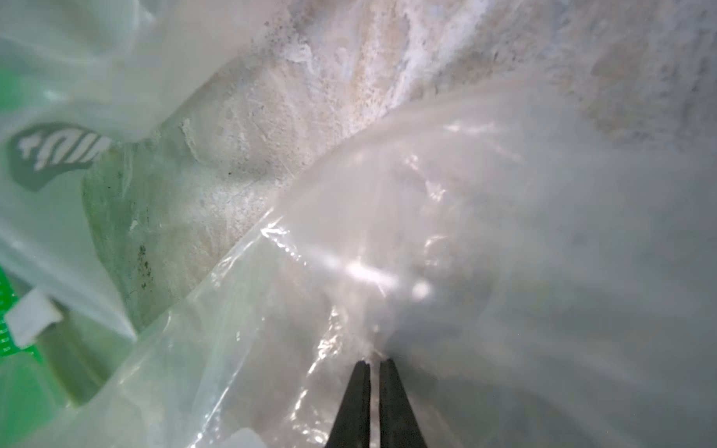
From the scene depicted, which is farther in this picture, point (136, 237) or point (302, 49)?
point (136, 237)

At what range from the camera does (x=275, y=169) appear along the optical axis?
115 millimetres

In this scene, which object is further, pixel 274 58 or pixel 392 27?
pixel 274 58

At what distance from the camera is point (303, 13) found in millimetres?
103

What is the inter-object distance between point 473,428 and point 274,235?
3.95 inches

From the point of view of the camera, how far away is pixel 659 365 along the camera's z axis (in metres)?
0.06

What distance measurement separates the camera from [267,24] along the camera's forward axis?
111 mm

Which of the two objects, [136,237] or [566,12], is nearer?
[566,12]

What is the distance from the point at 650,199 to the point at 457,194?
4.5cm

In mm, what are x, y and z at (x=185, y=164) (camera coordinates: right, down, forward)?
(-92, -29, 144)

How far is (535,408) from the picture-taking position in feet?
0.25

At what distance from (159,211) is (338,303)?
0.417ft

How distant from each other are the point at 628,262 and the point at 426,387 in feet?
0.22

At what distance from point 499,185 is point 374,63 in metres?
0.06

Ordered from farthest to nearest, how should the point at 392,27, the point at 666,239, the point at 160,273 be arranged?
the point at 160,273, the point at 392,27, the point at 666,239

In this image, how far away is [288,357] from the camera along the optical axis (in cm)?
12.1

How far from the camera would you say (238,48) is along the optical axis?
119mm

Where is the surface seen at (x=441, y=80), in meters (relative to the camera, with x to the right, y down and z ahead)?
(0.026, -0.042, 0.082)

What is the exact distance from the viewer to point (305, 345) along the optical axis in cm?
11.6

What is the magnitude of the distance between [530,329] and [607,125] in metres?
0.06

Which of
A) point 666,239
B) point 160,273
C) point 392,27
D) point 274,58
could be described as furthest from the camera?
point 160,273

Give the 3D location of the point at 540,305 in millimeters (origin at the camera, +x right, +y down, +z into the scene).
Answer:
(53, 22, 74)

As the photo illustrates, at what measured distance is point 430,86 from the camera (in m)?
0.08
